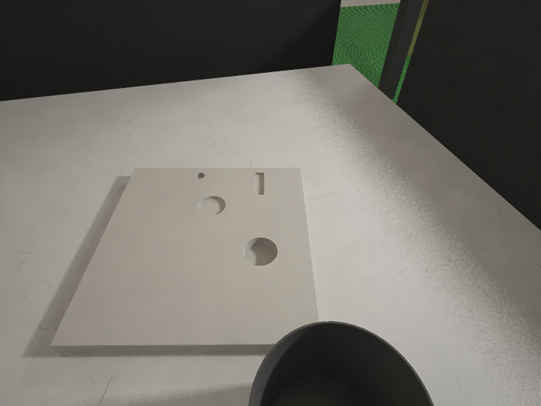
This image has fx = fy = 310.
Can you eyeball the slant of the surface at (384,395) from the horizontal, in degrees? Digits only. 85
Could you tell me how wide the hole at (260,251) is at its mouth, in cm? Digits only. 3.3
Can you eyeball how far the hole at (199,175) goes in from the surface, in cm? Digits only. 0.5
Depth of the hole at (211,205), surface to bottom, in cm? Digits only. 0.4
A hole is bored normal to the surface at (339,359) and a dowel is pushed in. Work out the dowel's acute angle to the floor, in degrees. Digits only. 5
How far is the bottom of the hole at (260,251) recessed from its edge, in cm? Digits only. 1.3
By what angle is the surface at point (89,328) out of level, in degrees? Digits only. 0
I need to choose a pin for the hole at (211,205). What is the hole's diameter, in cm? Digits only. 3.1
